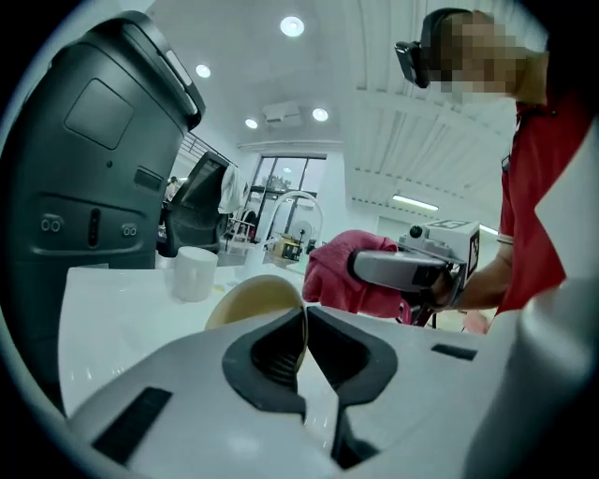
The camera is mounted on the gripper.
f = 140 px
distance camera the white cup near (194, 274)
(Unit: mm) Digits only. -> 217
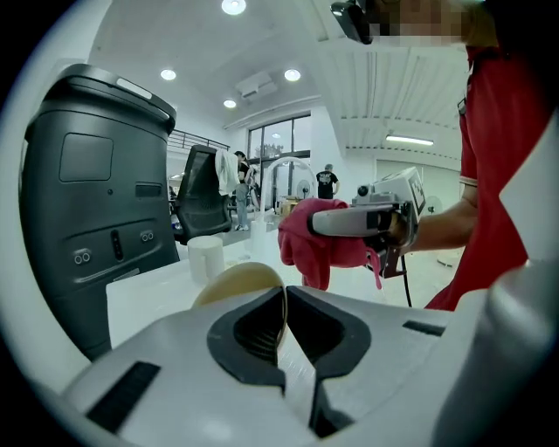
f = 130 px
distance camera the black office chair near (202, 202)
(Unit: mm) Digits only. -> 834
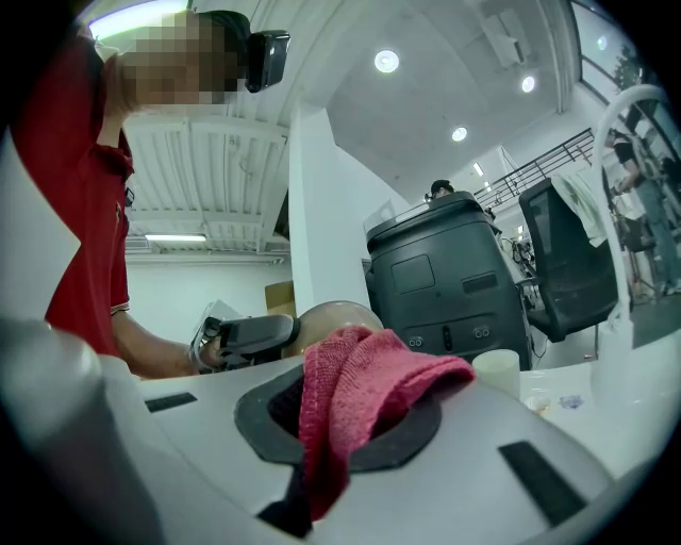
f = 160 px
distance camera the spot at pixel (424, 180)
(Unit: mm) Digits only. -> 4613
